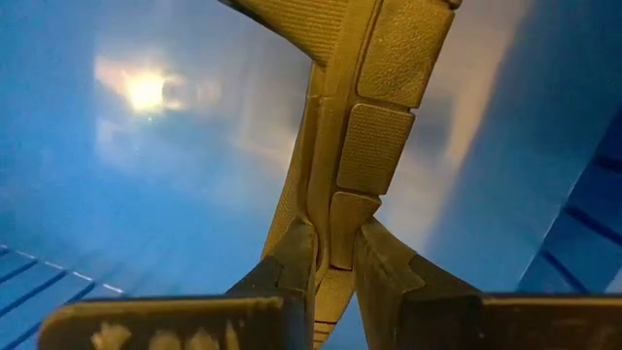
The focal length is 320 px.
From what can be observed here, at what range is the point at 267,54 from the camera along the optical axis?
19.9cm

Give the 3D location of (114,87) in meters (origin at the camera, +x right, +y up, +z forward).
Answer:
(-0.143, 0.063, 0.229)

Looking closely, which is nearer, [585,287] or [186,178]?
[585,287]

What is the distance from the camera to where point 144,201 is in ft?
0.83

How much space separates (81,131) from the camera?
0.808ft

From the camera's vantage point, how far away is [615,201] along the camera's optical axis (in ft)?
0.51

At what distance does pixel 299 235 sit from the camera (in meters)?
0.09

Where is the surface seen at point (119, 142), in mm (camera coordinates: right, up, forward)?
(-147, 24, 242)

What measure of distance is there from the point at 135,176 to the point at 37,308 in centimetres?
13.9

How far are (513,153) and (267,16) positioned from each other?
172 millimetres

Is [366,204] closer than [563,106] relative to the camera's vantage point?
Yes

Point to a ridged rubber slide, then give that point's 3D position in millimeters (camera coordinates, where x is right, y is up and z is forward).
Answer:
(351, 146), at (11, 7, 86)

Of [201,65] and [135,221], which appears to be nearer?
[201,65]

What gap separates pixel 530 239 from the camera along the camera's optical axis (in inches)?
7.80

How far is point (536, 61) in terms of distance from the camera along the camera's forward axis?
0.559ft

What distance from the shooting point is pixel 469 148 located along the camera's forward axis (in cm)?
19.0

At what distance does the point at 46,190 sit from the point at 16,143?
45 mm
